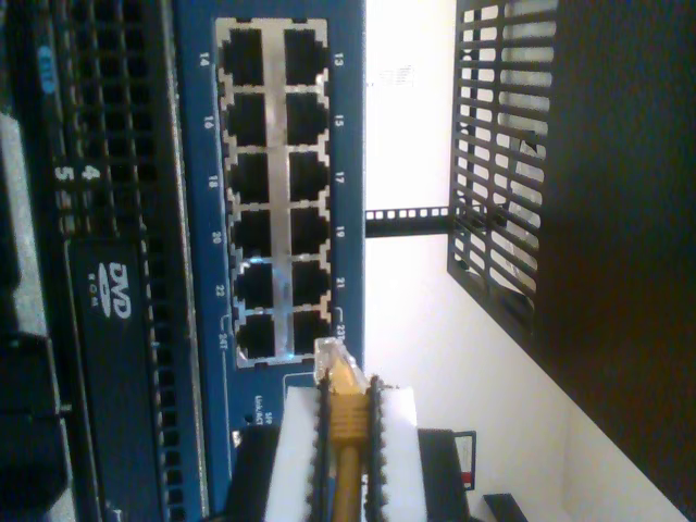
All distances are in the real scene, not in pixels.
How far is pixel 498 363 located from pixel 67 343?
3.03m

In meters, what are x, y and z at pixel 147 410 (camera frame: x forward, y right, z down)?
(0.165, -0.052, 0.038)

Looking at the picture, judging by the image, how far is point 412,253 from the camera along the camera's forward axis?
9.376ft

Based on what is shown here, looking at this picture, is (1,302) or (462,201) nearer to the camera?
(1,302)

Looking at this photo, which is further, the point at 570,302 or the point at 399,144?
the point at 399,144

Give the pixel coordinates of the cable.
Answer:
(343,419)

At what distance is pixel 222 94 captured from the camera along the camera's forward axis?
155mm

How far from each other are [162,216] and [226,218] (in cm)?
1.8

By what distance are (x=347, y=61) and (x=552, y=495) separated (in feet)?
11.46

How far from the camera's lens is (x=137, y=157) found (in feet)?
0.48

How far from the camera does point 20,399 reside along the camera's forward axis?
15.7 cm

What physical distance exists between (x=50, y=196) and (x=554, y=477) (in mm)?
3460

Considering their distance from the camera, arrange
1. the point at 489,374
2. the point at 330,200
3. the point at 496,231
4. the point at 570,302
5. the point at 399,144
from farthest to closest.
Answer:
the point at 489,374 → the point at 399,144 → the point at 496,231 → the point at 570,302 → the point at 330,200

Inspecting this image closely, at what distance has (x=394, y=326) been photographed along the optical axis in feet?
9.59

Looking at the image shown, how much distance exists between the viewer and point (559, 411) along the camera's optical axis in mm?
3181

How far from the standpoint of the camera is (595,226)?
34.8 cm

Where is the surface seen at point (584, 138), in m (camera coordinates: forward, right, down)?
(0.353, 0.121, -0.064)

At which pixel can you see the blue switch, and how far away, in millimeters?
(282, 197), 165 millimeters

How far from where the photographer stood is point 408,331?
2938 mm
